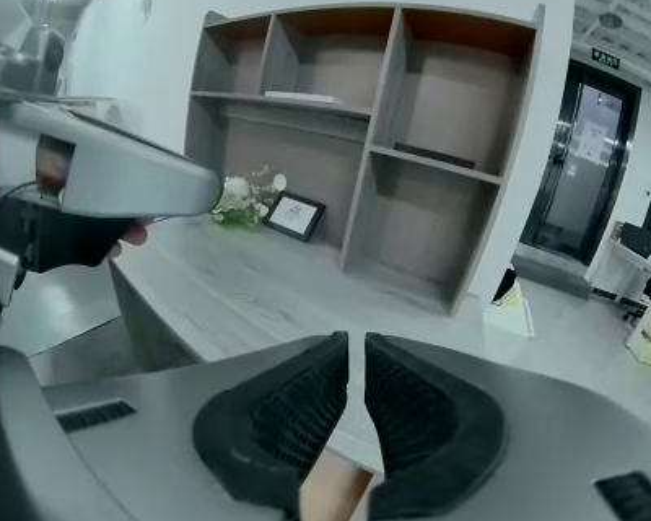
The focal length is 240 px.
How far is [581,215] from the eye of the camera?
2.138 metres

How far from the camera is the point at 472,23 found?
0.260 metres

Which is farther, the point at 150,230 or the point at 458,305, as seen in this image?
the point at 150,230

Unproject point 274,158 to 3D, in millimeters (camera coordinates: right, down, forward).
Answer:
(-160, -300, 694)

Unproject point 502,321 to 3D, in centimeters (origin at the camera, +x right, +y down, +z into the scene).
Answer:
(65.9, 25.9, 80.7)

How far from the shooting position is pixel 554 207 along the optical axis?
231.2cm

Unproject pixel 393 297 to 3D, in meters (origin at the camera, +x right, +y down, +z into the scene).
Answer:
(0.138, 0.078, 0.501)

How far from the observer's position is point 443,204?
19.81 inches

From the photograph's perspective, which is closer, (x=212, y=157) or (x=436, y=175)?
(x=436, y=175)

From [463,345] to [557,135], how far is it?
3.424m

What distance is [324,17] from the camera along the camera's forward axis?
38.3 cm

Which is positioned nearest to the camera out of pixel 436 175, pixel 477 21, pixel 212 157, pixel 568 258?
pixel 477 21

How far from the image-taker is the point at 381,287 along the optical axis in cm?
52.6

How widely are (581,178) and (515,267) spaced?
147.6 centimetres

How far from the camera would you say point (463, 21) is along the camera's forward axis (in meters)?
0.265

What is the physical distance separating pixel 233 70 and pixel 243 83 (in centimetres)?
7.5

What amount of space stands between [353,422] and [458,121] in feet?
1.849

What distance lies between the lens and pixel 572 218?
7.305ft

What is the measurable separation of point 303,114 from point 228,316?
1.714 feet

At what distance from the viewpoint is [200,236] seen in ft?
1.874

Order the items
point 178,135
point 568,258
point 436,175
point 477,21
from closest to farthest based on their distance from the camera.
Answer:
point 477,21 < point 436,175 < point 178,135 < point 568,258

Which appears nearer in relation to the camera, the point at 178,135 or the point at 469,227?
the point at 469,227
